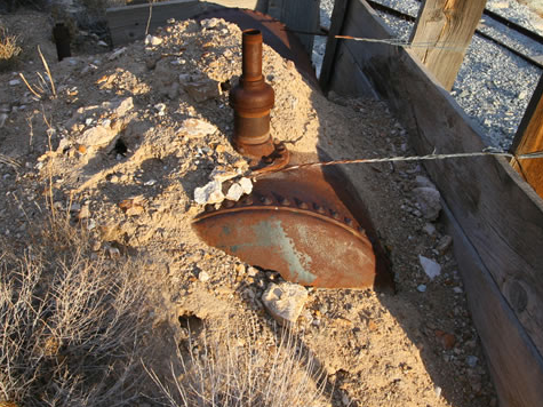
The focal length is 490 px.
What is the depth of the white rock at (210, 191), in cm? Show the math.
Endpoints: (193, 192), (224, 192)
Real size ≈ 16.0 cm
Size in the image = 224 − 193 = 31 px
Depth = focal length × real size / size in the image = 490 × 16.0 / 31 = 252.9 cm
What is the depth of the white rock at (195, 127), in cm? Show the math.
Endpoints: (179, 128), (217, 131)
Real size ≈ 22.5 cm
Size in the image = √((217 − 179)² + (131 − 128)²) = 38 px
Depth = focal length × real size / size in the image = 490 × 22.5 / 38 = 290.1 cm
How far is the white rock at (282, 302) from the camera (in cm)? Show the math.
Endpoints: (263, 291), (305, 308)
Real size ≈ 21.2 cm
Size in the image = √((305 − 263)² + (308 − 291)²) = 45 px
Depth = focal length × real size / size in the image = 490 × 21.2 / 45 = 230.8 cm
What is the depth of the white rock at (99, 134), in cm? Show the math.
Endpoints: (78, 143), (115, 130)
Real size ≈ 23.8 cm
Size in the image = √((115 − 78)² + (143 − 130)²) = 39 px
Depth = focal length × real size / size in the image = 490 × 23.8 / 39 = 299.0 cm
